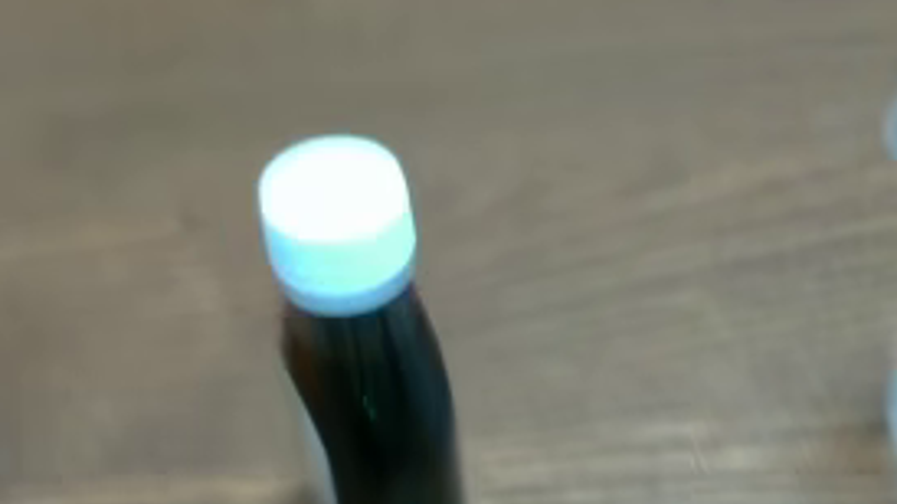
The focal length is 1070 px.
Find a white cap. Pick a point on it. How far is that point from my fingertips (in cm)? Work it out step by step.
Where the fingertips would meet: pixel (475, 500), depth ≈ 9.5 cm
White cap: pixel (332, 191), depth ≈ 21.0 cm
Forward = object depth - fingertip depth = 21.0 - 9.5 = 11.5 cm
Right of the fingertips ≈ -2.9 cm
Down from the fingertips ≈ -2.1 cm
Straight-line distance = sqrt(forward^2 + right^2 + down^2) = sqrt(11.5^2 + (-2.9)^2 + (-2.1)^2) = 12.0 cm
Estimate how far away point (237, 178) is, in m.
0.409
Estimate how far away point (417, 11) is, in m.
0.518
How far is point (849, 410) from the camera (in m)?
0.297
